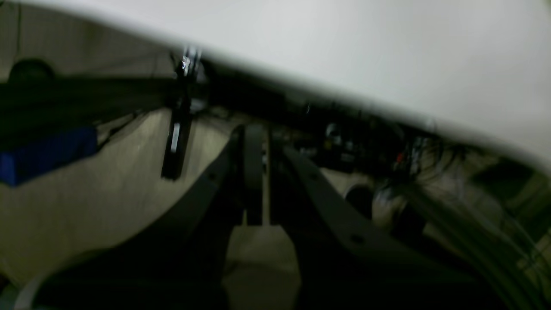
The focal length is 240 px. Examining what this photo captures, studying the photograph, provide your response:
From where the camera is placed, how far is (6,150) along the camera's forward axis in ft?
0.776

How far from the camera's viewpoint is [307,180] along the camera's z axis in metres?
0.081

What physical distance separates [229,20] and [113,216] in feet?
3.807

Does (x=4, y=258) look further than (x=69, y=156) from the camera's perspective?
Yes

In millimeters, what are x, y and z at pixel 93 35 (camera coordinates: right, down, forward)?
(-658, -437, 847)

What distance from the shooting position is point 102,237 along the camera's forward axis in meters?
1.044

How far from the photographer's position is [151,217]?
3.323 ft

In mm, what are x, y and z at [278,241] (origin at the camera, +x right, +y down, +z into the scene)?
(13, 349, 959)

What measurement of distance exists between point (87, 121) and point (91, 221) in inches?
37.65

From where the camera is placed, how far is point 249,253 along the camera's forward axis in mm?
985

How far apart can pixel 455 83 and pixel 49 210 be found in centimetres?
143.3

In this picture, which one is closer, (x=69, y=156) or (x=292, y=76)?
(x=292, y=76)

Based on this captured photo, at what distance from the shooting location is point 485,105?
0.481 ft

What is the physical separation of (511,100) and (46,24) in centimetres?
128.1

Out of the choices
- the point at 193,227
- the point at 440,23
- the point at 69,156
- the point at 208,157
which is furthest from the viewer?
the point at 208,157

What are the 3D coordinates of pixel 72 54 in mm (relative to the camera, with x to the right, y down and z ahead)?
(-756, -375, 869)

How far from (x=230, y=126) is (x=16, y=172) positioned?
2.236ft

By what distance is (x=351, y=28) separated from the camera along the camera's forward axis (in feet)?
0.455

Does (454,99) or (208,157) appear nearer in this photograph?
(454,99)

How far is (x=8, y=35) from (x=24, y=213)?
28.71 inches

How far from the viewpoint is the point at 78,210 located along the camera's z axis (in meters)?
1.019

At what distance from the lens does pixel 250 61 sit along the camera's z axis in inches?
5.86

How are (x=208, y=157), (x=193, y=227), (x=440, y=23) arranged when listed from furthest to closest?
(x=208, y=157)
(x=440, y=23)
(x=193, y=227)
